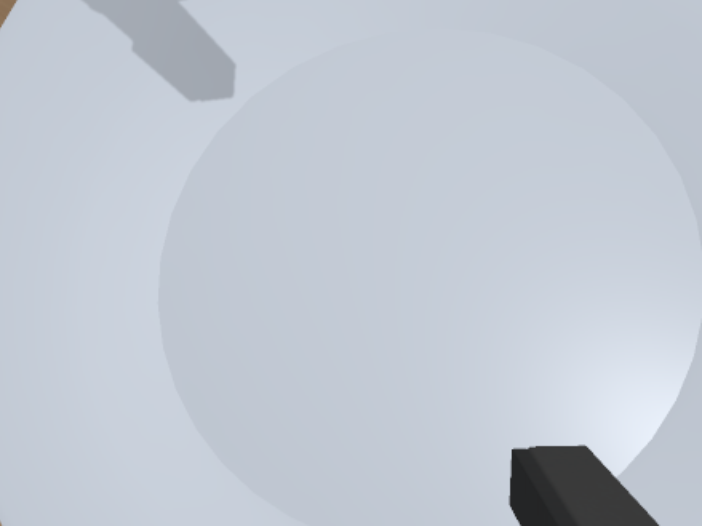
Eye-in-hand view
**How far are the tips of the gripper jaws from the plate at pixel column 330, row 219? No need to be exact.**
0.10 metres

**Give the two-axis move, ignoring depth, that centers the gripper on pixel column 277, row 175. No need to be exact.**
0.00 metres to the right, 0.03 metres up

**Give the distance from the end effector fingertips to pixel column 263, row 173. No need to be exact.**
0.10 metres

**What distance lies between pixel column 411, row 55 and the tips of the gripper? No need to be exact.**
0.12 metres

